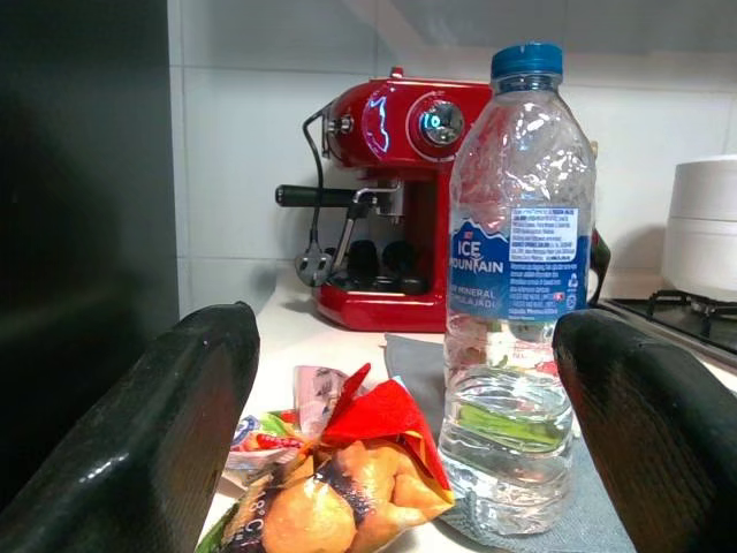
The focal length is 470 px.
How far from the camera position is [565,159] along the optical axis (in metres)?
0.179

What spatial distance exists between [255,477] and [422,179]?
38.4 cm

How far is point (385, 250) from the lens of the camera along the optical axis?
65.5 centimetres

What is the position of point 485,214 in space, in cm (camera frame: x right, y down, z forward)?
(4.5, -2.5, 18.4)

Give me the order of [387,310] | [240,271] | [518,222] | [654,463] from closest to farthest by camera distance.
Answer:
1. [654,463]
2. [518,222]
3. [387,310]
4. [240,271]

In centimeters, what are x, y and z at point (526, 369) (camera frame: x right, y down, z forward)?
(6.3, 3.7, 19.0)

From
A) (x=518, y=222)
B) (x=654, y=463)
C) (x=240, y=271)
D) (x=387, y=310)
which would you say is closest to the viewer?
(x=654, y=463)

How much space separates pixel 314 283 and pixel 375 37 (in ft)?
1.259

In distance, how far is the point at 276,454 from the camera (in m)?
0.213

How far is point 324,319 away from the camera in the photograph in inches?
21.88

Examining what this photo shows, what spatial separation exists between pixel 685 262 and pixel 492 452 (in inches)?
20.87

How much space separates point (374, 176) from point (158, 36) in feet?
1.105

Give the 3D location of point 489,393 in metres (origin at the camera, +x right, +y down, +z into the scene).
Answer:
(0.050, 0.049, 0.196)

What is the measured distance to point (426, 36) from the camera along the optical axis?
67.6cm

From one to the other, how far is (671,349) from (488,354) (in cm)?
12.3

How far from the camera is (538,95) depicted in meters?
0.186

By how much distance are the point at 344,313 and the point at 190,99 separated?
407mm

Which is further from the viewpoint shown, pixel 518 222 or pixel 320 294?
pixel 320 294

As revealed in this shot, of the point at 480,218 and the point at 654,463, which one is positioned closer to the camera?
the point at 654,463

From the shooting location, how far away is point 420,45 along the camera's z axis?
67.8cm

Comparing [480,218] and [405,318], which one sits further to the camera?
[405,318]

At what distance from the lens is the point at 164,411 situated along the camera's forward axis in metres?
0.060

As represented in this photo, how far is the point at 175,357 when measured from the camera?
6.9cm
